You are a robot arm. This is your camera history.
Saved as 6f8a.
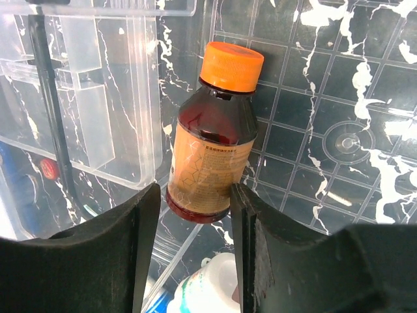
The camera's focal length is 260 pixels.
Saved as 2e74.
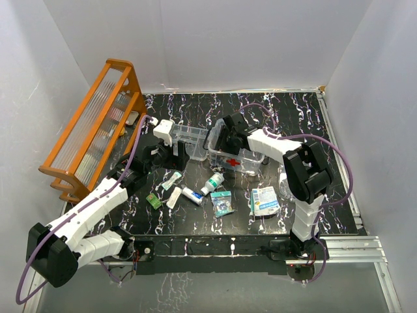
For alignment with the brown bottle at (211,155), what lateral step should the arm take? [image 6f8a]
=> Right 0.9 centimeters.
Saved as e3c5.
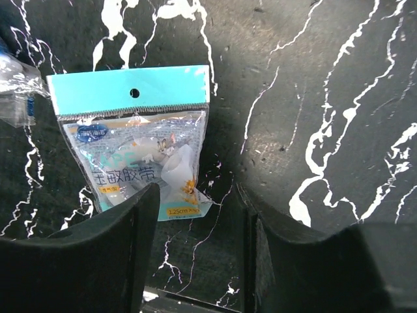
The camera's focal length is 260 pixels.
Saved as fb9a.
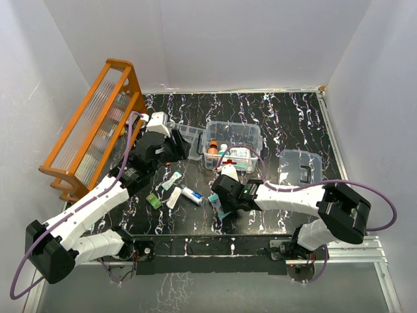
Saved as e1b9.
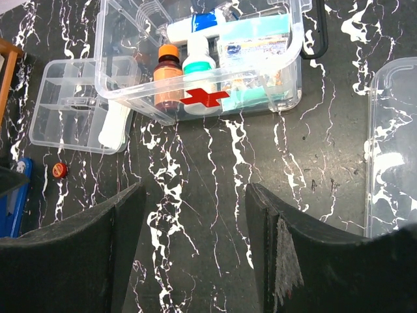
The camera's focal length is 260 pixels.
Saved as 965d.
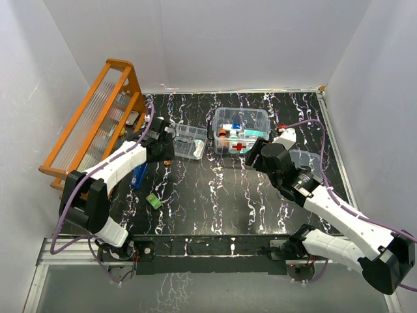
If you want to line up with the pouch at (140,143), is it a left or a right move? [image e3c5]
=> Left.
